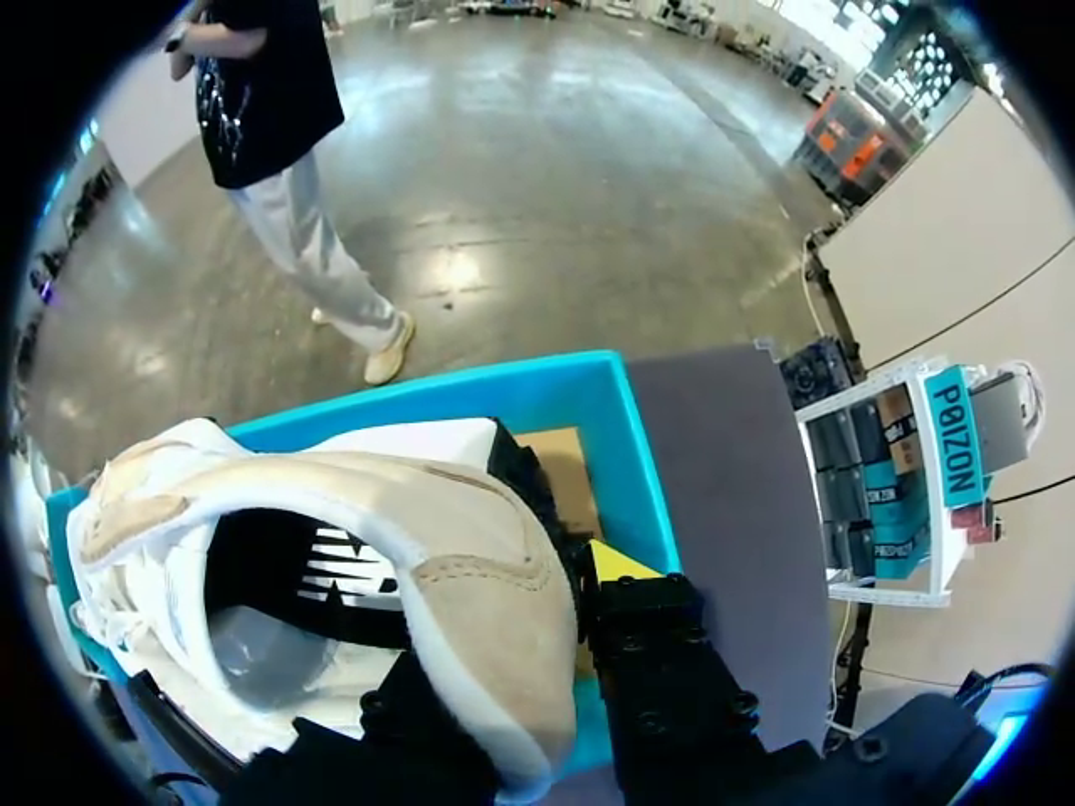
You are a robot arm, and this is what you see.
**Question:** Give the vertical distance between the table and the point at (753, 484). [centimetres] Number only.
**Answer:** 0.0

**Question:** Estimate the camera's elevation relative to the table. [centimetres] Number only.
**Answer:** 35.5

